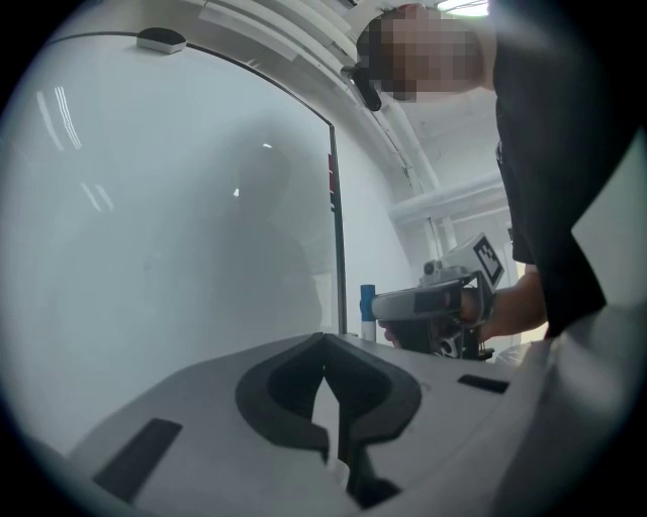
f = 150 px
In this photo, of the marker at (368,301) and the spot at pixel (354,267), the more distant one is the spot at pixel (354,267).
Of the spot at pixel (456,205) and the whiteboard at (183,222), the camera is farther from the spot at pixel (456,205).
Relative to the camera, the spot at pixel (453,253) sits at a depth of 6.5 inches.
